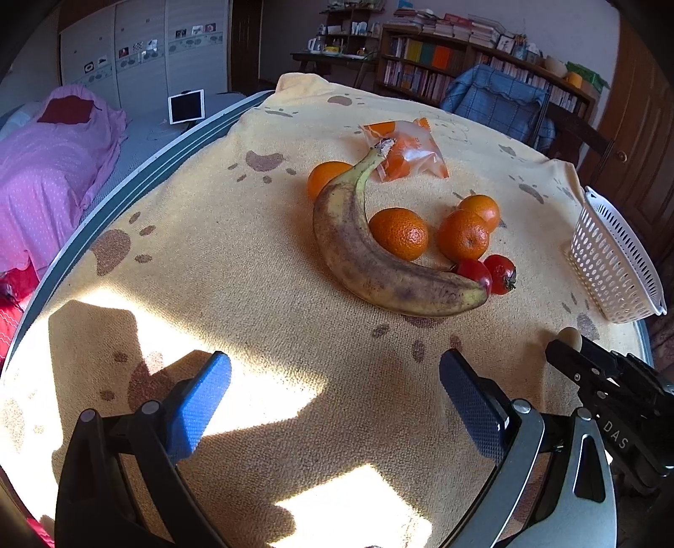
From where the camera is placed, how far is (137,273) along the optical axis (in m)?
0.143

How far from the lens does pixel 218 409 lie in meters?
0.107

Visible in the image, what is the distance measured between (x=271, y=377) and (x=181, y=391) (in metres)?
0.053

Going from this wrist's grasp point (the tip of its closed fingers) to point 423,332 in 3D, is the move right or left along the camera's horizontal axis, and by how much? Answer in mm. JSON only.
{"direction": "right", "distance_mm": 54}

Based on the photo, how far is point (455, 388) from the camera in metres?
0.092

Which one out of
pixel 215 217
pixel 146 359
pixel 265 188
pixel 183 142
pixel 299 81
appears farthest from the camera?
pixel 299 81

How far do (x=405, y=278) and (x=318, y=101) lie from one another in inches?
15.62

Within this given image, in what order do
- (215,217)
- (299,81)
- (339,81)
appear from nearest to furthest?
1. (215,217)
2. (299,81)
3. (339,81)

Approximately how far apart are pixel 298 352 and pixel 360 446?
2.29 inches

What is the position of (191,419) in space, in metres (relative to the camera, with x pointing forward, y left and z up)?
(0.069, 0.049, -0.048)

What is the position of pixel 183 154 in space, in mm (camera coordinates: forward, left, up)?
(265, 195, 160)

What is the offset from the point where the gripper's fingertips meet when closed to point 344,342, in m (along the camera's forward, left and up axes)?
(0.009, -0.006, 0.000)

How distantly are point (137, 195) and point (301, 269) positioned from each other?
21.2 cm

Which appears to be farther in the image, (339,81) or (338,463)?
(339,81)

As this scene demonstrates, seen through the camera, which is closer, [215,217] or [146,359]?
[146,359]

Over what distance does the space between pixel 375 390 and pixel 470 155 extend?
1.135 ft

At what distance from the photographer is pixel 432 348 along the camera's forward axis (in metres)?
0.142

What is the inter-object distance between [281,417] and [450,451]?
0.089 metres

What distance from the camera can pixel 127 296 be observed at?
0.131m

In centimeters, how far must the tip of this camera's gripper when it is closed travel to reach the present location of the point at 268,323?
3.9

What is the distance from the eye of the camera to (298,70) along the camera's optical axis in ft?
7.548

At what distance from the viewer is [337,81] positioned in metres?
2.365

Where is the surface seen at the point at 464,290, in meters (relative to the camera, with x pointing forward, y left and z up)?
(0.133, -0.072, -0.007)

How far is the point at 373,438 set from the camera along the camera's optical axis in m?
0.108

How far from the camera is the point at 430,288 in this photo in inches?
5.26

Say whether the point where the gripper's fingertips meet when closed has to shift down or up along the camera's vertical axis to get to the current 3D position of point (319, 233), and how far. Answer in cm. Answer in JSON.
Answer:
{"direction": "up", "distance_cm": 6.1}

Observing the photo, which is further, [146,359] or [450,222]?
[450,222]
